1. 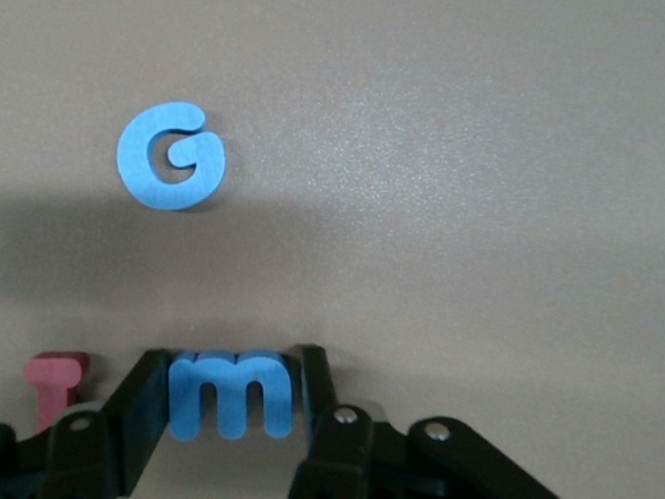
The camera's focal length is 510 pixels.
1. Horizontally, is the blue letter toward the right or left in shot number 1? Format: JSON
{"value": "left"}
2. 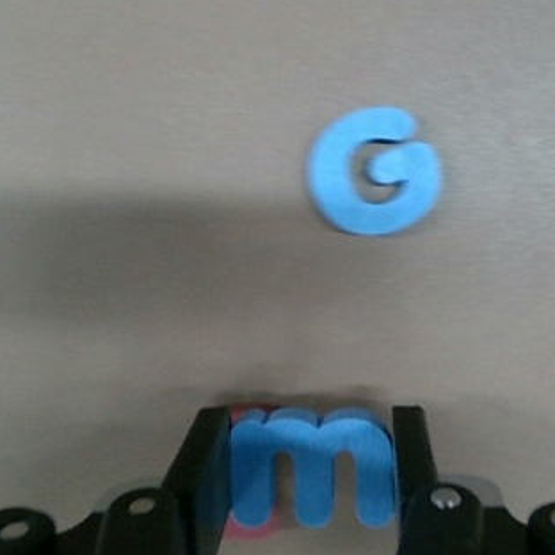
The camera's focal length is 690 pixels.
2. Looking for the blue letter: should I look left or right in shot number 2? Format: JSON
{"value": "right"}
